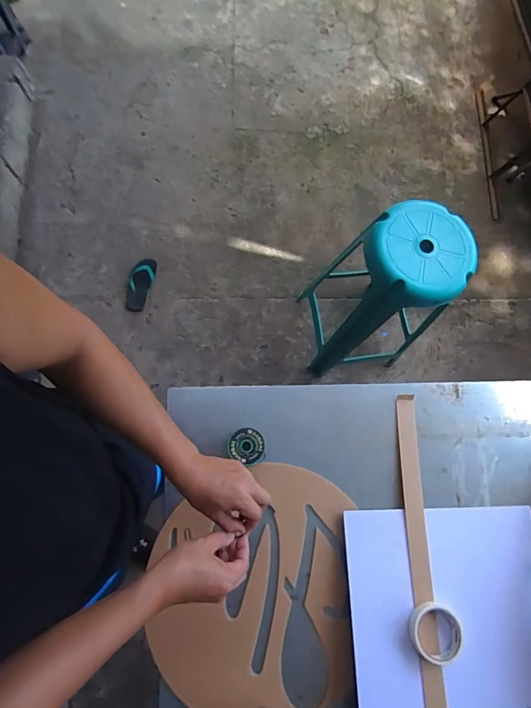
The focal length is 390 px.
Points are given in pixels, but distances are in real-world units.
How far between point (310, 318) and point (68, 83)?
4.875 feet

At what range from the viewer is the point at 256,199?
1.761 meters

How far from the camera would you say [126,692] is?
128.4cm

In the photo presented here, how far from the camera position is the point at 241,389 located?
824mm

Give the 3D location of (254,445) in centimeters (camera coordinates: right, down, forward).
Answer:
(-2.1, 17.2, 73.5)

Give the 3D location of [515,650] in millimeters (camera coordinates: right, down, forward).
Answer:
(459, 543, 720)

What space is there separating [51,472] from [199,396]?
1.526 feet

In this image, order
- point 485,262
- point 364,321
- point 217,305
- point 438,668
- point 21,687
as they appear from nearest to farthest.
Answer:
point 21,687, point 438,668, point 364,321, point 217,305, point 485,262

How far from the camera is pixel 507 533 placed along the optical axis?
2.573 ft

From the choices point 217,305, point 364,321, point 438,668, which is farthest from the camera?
point 217,305

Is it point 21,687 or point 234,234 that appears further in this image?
point 234,234

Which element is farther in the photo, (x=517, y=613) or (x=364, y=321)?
(x=364, y=321)

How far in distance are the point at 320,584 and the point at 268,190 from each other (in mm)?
1568

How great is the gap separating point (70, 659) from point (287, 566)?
43.4cm

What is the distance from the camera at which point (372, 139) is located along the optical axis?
1848mm

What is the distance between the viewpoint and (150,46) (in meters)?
1.824

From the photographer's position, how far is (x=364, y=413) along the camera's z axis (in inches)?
32.88

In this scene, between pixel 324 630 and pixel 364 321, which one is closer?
pixel 324 630

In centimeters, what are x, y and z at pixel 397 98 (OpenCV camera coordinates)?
(65.8, -126.8, 195.0)

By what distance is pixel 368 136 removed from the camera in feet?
6.111

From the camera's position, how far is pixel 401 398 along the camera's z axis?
840 millimetres

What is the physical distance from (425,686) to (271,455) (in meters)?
0.464

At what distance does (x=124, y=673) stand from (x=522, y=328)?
79.24 inches
